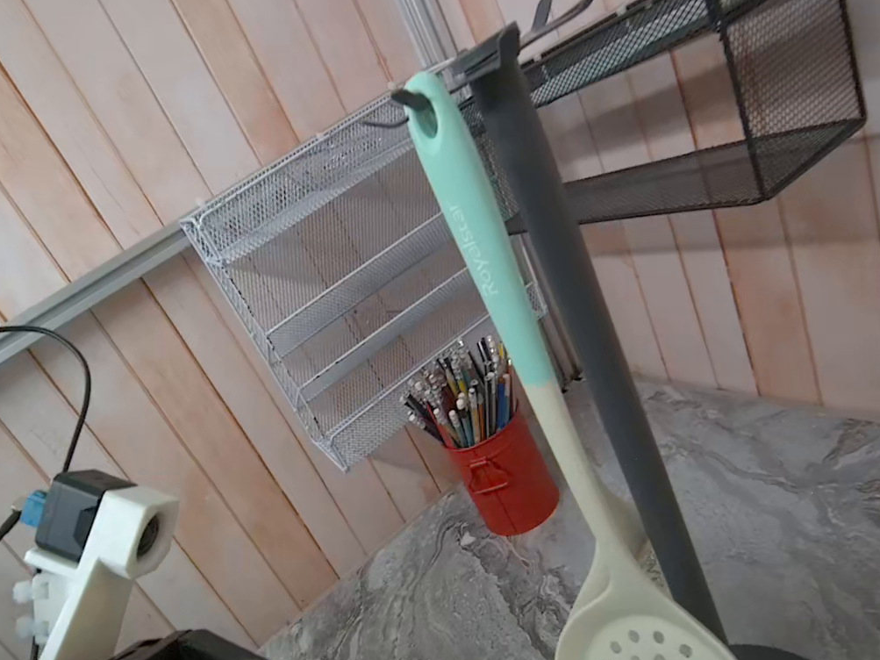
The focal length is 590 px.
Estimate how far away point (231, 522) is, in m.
0.735
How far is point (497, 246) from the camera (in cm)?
22.2
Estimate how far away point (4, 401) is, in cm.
62.4
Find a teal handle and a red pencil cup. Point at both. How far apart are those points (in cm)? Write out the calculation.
Teal handle: at (441, 135), depth ≈ 20.0 cm
Red pencil cup: at (505, 475), depth ≈ 60.4 cm
Gap in the image plane ≈ 18.0 cm
Depth gap = 60.4 - 20.0 = 40.4 cm
Distance = sqrt(gap in the image plane^2 + depth gap^2) = sqrt(18.0^2 + 40.4^2) = 44.2 cm
